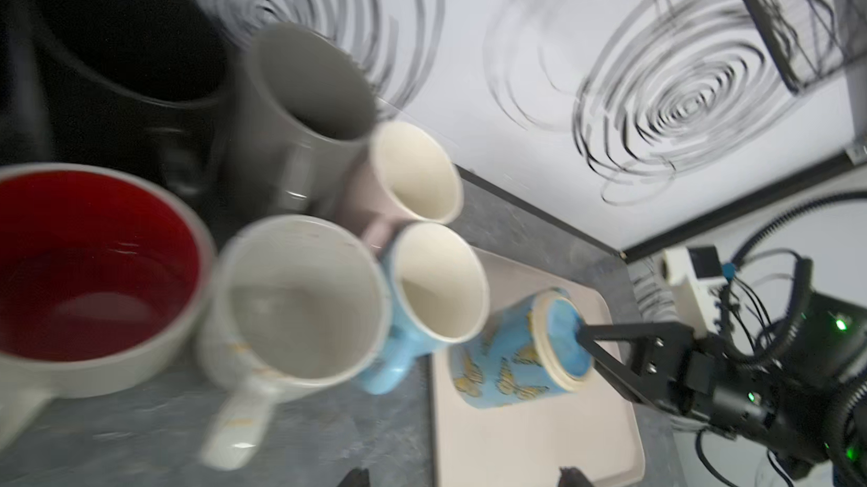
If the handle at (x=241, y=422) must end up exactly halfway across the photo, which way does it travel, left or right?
right
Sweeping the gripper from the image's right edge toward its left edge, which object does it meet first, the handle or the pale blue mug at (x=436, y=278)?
the pale blue mug
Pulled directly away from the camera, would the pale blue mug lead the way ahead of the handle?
yes
